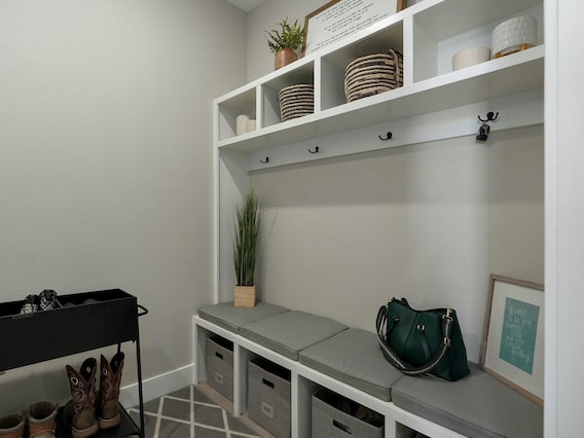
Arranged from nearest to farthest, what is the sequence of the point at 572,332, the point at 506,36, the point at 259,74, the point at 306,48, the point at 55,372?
the point at 572,332, the point at 506,36, the point at 55,372, the point at 306,48, the point at 259,74

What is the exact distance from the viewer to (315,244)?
6.35 ft

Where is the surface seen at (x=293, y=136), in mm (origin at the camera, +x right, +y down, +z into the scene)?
(7, -470, 1855)

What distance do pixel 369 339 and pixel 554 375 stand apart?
0.91 meters

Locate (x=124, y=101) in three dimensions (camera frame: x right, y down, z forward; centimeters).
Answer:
(-92, -65, 177)

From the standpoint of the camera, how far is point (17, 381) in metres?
1.44

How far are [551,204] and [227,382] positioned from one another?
1762mm

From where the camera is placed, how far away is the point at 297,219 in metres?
2.03

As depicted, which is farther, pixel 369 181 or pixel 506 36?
pixel 369 181

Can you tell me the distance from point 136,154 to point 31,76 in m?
0.56

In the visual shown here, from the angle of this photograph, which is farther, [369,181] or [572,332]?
[369,181]

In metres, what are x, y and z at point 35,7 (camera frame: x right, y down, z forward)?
(-1.19, -0.98, 1.47)

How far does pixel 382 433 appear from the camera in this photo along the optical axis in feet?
3.91

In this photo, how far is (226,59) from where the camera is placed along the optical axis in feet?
7.37

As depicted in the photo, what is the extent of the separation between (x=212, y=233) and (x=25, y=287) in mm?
1014

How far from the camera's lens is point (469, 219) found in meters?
1.37

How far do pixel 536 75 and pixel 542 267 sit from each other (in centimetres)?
66

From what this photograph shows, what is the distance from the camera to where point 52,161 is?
5.03 ft

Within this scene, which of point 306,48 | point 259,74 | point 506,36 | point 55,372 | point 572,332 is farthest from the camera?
point 259,74

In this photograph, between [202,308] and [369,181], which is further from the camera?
[202,308]

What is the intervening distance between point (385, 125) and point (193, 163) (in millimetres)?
1178

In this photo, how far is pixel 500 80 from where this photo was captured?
1.14 m

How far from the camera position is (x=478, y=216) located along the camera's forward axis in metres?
1.35
